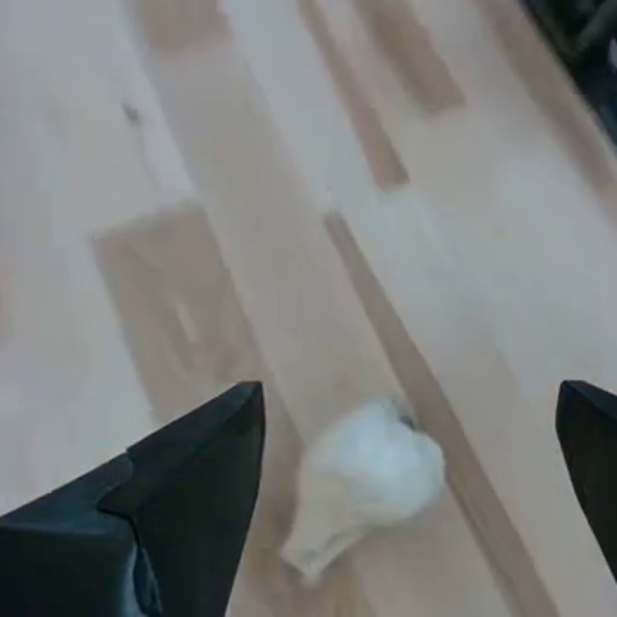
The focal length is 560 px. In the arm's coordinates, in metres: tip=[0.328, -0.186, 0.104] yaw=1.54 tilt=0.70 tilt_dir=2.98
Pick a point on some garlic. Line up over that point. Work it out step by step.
Garlic: at (372, 478)
Where the gripper would land: (367, 449)
Offset right in the picture: about 0.001 m
Offset up in the picture: about -0.009 m
Picture right, in the arm's axes = (cos(yaw), sin(yaw)) = (cos(1.54), sin(1.54)) = (0.031, 1.000)
Picture up, in the arm's axes = (-sin(yaw), cos(yaw)) = (-1.000, 0.031)
Move = offset right * picture right + offset up * picture up = 0.001 * (0.031, 1.000) + (-0.009) * (-1.000, 0.031) = (0.009, 0.001) m
Goal = tip + move = (0.328, -0.186) + (0.009, 0.001) = (0.337, -0.185) m
Length of the move = sqrt(0.009^2 + 0.001^2) = 0.009 m
Lined up already (within 0.02 m)? 0.009 < 0.02, so yes
